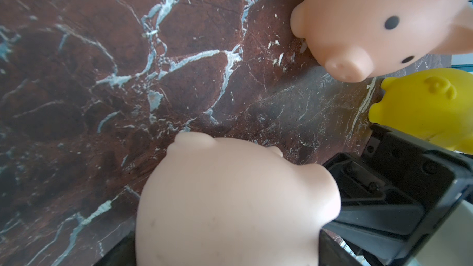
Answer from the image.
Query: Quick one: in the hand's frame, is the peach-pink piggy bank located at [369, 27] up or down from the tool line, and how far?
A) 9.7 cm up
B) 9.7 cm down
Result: A
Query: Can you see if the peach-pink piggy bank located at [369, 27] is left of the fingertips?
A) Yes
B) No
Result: B
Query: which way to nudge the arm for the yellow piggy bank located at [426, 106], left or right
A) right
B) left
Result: A
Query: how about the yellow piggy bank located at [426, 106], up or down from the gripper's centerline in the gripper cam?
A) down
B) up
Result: B
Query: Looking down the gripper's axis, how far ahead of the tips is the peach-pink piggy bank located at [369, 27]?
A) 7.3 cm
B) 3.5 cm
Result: A
